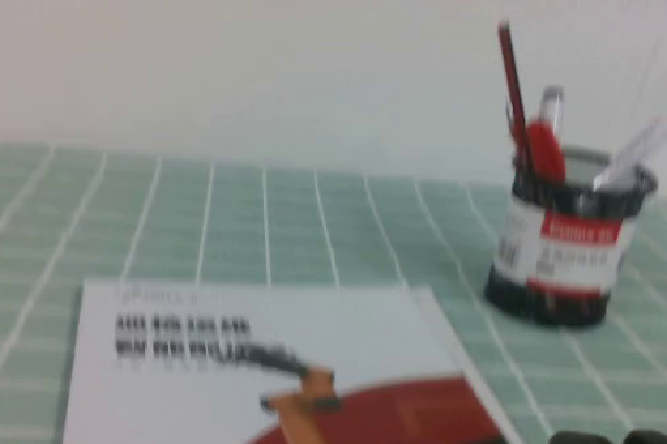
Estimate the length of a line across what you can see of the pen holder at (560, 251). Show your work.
Real size: about 13.0 cm
Opposite edges: (540, 323), (594, 152)
Size in pixels = sqrt((594 - 540)^2 + (323 - 152)^2) = 179 px
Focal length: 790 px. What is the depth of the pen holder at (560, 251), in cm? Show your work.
Depth = focal length * real size / size in pixels = 790 * 13.0 / 179 = 57.4 cm
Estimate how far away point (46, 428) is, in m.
0.39
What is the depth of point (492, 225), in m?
0.73
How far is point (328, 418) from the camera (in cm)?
42.4
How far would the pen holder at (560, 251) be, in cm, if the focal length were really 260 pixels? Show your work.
Depth = focal length * real size / size in pixels = 260 * 13.0 / 179 = 18.9 cm
